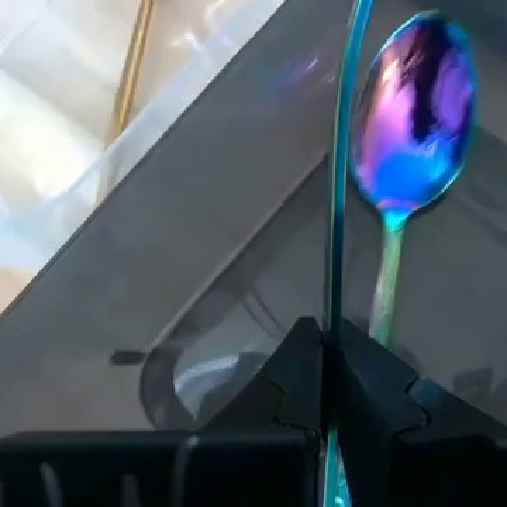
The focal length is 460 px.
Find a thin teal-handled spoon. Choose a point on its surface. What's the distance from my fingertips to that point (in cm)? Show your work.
Where the fingertips would meet: at (331, 332), depth ≈ 10.9 cm
Thin teal-handled spoon: at (417, 103), depth ≈ 14.8 cm
Ahead = object depth - fingertip depth = 14.8 - 10.9 = 3.9 cm
Right of the fingertips ≈ 3.2 cm
Down from the fingertips ≈ -6.8 cm
Distance = sqrt(ahead^2 + right^2 + down^2) = sqrt(3.9^2 + 3.2^2 + (-6.8)^2) = 8.5 cm
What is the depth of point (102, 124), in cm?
20.8
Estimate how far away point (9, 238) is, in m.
0.203
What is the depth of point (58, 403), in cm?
18.4
